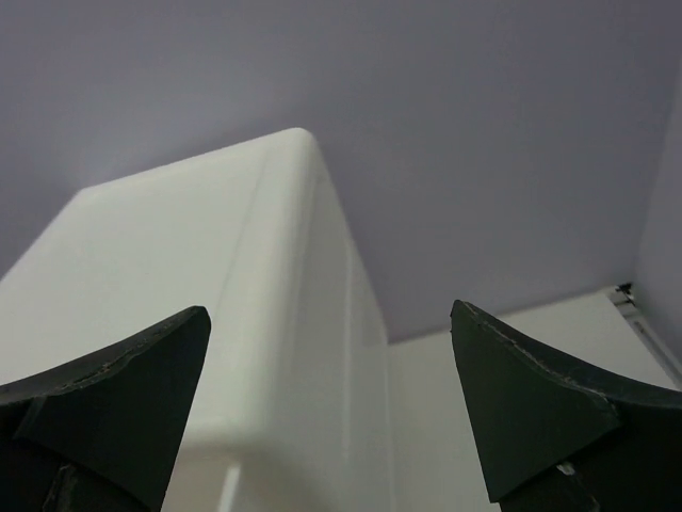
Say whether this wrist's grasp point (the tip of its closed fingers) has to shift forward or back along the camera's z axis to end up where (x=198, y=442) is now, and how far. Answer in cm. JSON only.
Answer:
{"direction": "forward", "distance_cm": 7.7}

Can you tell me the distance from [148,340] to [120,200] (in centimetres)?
45.1

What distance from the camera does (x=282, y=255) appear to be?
31.9 cm

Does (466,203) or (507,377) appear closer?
(507,377)

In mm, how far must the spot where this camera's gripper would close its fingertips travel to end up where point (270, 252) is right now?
182

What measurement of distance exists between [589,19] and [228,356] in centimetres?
49.2

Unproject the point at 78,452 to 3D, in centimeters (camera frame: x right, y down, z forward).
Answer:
(-4.9, 3.6, 7.7)

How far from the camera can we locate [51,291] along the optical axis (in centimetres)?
38.6

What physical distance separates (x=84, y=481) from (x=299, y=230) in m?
0.285

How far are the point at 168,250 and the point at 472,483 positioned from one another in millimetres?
530

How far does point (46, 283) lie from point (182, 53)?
0.274m

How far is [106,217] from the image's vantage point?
1.544ft

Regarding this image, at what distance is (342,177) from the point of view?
559 mm

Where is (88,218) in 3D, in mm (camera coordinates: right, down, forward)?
(-294, -47, 484)

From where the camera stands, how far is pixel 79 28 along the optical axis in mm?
427

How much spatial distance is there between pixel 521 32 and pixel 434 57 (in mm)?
95

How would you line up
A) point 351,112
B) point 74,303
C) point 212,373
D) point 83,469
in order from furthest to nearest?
point 351,112
point 74,303
point 212,373
point 83,469

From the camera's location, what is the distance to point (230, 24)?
434 millimetres

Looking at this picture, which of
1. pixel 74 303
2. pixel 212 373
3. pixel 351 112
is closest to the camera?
pixel 212 373

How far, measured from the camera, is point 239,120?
0.505m

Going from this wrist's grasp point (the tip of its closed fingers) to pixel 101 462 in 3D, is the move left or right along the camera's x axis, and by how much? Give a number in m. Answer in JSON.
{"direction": "left", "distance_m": 0.044}

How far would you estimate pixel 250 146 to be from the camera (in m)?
0.488

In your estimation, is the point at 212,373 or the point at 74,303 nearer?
the point at 212,373

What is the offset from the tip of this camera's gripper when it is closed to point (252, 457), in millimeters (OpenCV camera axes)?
(-45, 90, 82)

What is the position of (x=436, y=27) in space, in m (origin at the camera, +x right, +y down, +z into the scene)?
(0.099, -0.245, 0.442)

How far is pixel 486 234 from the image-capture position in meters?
0.643

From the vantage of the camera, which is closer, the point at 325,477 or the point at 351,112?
the point at 325,477
